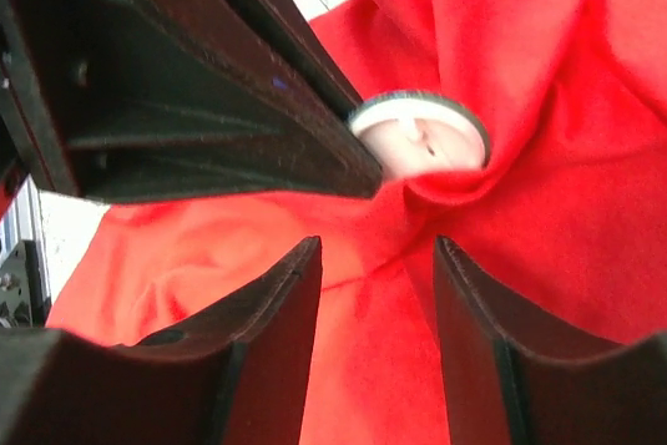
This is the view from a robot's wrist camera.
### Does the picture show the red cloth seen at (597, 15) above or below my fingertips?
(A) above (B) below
A

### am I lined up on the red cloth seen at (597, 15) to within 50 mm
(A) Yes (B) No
B

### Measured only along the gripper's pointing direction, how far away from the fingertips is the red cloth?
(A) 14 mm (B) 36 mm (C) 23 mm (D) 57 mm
D

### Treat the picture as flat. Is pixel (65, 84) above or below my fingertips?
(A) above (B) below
A

